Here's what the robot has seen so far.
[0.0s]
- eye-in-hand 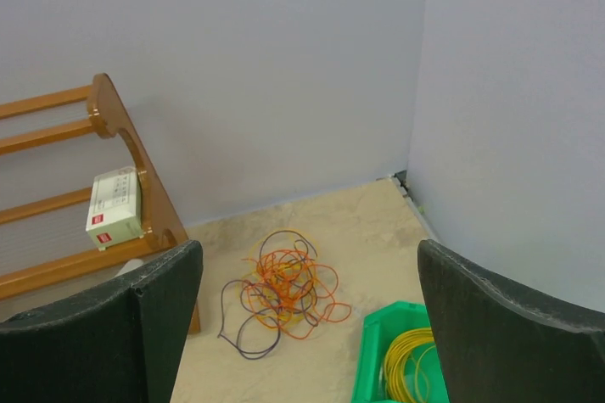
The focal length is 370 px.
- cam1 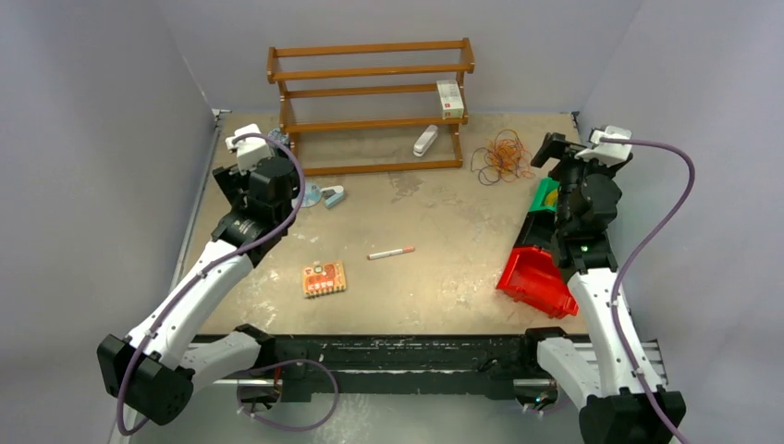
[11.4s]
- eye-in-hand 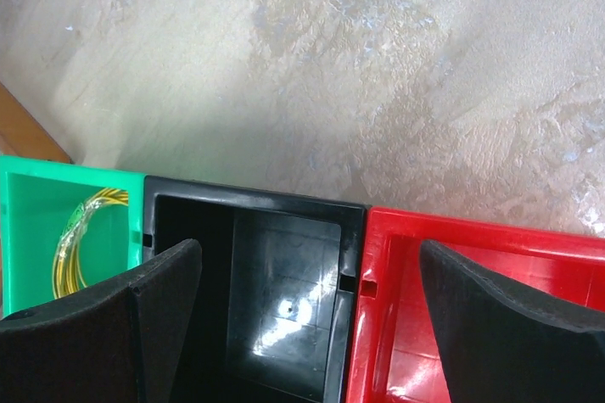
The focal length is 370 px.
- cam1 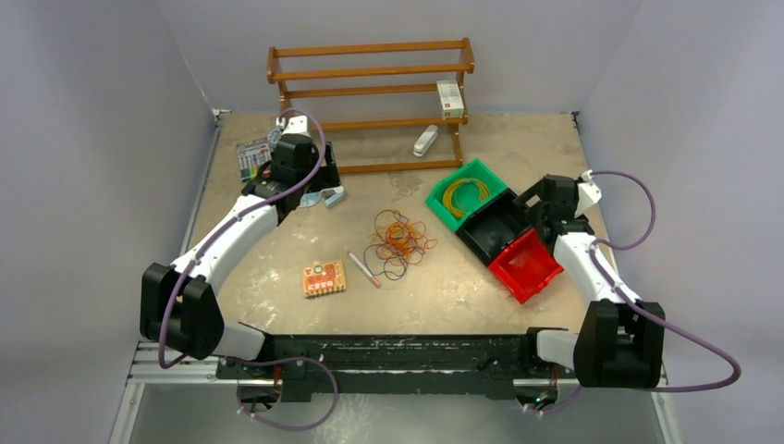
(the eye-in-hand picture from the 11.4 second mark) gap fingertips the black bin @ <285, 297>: 4.8 in
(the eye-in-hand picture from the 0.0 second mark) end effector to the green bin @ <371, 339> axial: 2.9 in
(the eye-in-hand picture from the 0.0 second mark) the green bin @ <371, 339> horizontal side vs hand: Right
